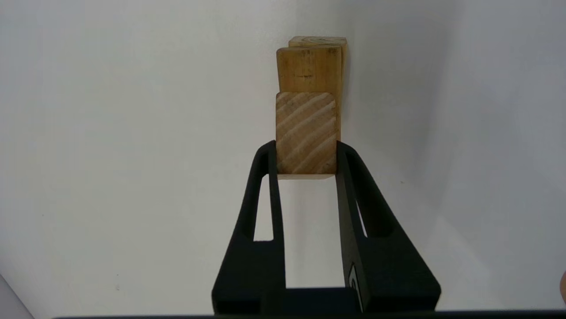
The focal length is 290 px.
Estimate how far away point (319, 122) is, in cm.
11.7
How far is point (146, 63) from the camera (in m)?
0.185
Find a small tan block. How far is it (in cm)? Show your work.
Pixel: (305, 109)
Opposite edges: (307, 92), (307, 173)
Apparent size = 173 − 92 = 81 px
Actual size ≈ 3.3 cm
Depth = focal length × actual size ÷ apparent size = 290 × 3.3 ÷ 81 = 11.8 cm
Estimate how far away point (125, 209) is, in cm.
25.6
